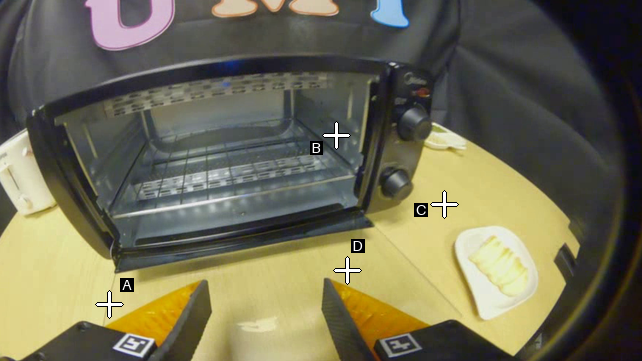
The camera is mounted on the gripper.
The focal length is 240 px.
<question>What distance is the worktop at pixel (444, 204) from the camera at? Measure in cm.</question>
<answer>33.8 centimetres</answer>
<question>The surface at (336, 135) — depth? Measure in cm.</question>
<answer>26.4 centimetres</answer>
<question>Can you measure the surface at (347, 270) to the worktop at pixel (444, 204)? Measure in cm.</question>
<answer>20.5 centimetres</answer>
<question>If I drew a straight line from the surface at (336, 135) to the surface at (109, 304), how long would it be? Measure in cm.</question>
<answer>33.3 centimetres</answer>
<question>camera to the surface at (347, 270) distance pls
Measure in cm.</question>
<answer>23.1 centimetres</answer>
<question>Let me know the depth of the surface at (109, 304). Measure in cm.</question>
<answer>14.3 centimetres</answer>
